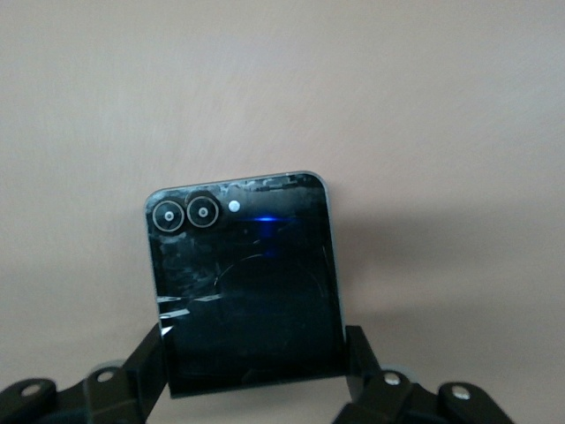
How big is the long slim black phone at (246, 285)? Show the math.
Physical size ≈ 7.8 cm
Edges: (233, 180), (259, 384)
Size in the image = √((259 - 233)² + (384 - 180)²) = 206 px
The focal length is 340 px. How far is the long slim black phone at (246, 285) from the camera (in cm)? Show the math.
Depth = focal length × physical size / size in the image = 340 × 7.8 / 206 = 12.9 cm
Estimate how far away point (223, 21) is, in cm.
15.8
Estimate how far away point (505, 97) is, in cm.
16.0
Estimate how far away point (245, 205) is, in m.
0.128
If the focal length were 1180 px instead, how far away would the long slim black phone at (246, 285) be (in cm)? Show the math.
Depth = focal length × physical size / size in the image = 1180 × 7.8 / 206 = 44.7 cm
